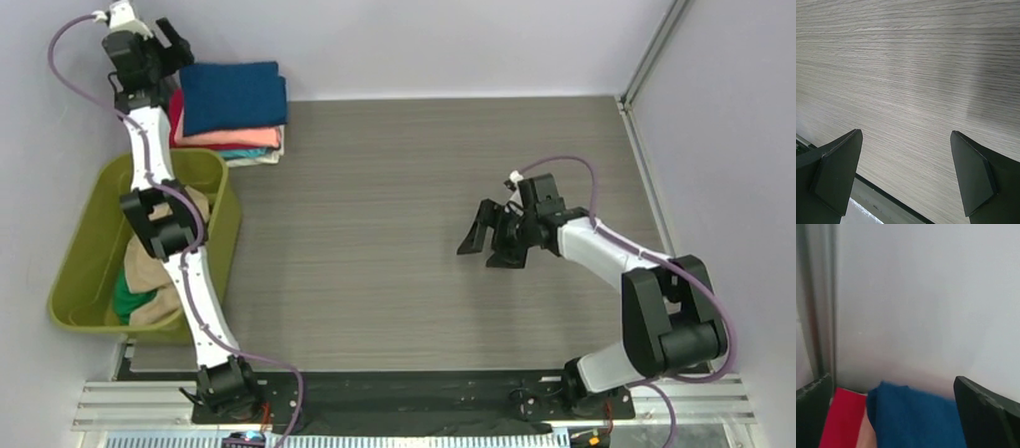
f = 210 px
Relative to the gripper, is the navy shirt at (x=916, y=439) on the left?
no
